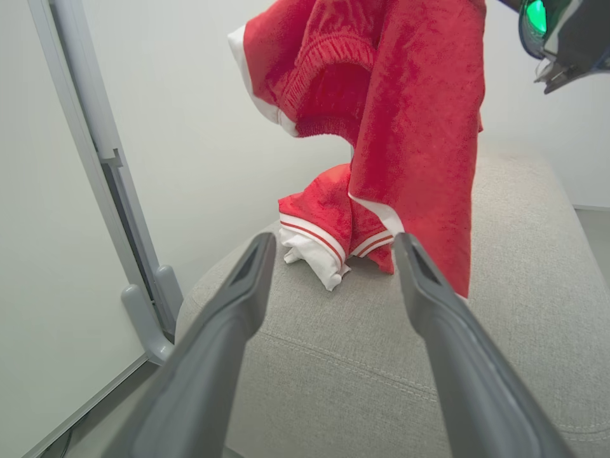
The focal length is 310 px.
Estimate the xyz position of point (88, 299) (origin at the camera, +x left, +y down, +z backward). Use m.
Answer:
(0.391, 0.127, -0.608)

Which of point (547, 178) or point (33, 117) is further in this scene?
point (547, 178)

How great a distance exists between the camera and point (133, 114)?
62.0 centimetres

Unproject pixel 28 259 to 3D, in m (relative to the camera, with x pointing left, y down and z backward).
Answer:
(0.426, 0.046, -0.521)

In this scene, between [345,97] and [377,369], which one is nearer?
[345,97]

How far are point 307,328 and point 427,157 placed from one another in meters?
0.235

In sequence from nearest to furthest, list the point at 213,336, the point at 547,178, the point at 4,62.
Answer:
the point at 213,336, the point at 4,62, the point at 547,178

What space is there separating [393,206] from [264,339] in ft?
0.761

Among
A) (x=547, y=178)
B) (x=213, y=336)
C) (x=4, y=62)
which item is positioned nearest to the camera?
(x=213, y=336)

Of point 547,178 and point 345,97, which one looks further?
point 547,178

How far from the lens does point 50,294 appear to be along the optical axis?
21.88 inches

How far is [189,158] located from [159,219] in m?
0.153

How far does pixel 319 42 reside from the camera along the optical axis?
17.4cm

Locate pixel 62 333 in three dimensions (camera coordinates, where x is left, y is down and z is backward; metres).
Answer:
(0.415, 0.179, -0.578)

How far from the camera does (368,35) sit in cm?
17.5

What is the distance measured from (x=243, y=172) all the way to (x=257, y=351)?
620mm

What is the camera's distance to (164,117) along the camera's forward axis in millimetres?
671

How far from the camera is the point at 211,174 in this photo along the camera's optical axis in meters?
0.803

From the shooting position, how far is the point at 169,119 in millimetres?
684

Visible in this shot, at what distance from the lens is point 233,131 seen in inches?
32.88

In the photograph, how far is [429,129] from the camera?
17.5 centimetres

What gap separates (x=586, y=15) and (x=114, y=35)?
0.688 metres

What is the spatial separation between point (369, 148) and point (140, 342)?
0.712 meters
